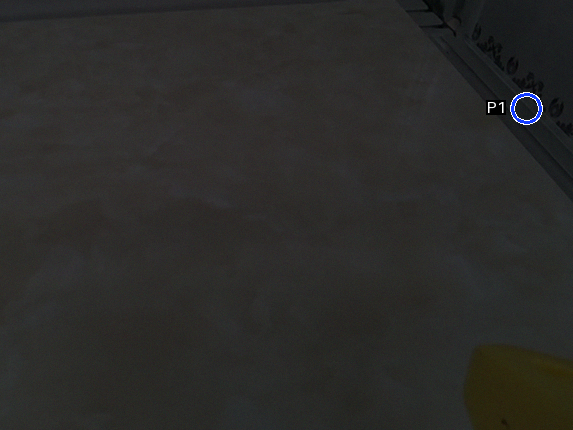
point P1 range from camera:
17.2 inches
